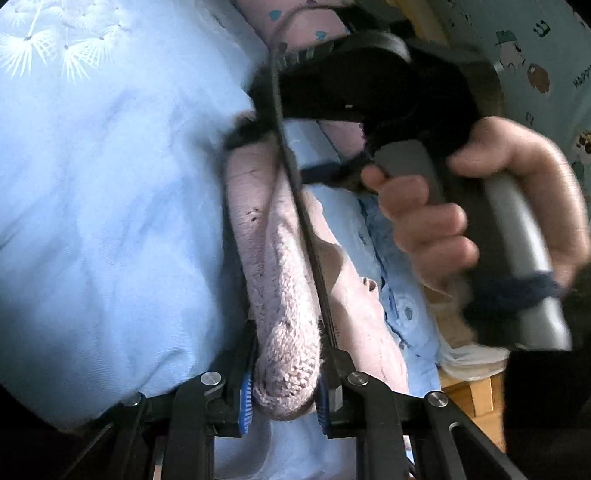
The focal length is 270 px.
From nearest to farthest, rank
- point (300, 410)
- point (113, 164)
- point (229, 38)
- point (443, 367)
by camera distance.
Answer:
1. point (300, 410)
2. point (113, 164)
3. point (229, 38)
4. point (443, 367)

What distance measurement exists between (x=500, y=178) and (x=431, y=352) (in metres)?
0.879

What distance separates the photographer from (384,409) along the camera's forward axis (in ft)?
0.199

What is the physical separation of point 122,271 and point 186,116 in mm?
137

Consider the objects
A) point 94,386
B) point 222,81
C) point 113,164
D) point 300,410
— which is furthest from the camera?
point 222,81

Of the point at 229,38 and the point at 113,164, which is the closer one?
the point at 113,164

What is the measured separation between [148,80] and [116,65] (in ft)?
0.101

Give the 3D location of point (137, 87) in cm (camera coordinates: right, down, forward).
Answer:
(-10.3, -10.5, 13.3)

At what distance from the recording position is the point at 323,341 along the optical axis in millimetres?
95

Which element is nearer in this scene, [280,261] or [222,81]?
[280,261]

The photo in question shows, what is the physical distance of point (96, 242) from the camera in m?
0.082

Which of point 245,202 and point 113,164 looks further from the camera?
point 245,202

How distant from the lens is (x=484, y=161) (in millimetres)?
83

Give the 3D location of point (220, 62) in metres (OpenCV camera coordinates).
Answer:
(-0.098, -0.245, 0.291)

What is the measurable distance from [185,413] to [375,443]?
0.051 metres

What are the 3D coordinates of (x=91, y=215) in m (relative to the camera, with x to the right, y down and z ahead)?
(-0.082, -0.012, 0.083)

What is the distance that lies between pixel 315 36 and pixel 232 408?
0.875 metres

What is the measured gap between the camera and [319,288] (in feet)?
0.352

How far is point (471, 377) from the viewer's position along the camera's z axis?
2.145 ft

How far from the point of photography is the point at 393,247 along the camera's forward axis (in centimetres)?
84.7

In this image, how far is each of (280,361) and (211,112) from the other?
0.219 metres

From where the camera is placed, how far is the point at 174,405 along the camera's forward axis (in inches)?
2.31

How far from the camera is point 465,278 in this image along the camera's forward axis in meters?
0.096
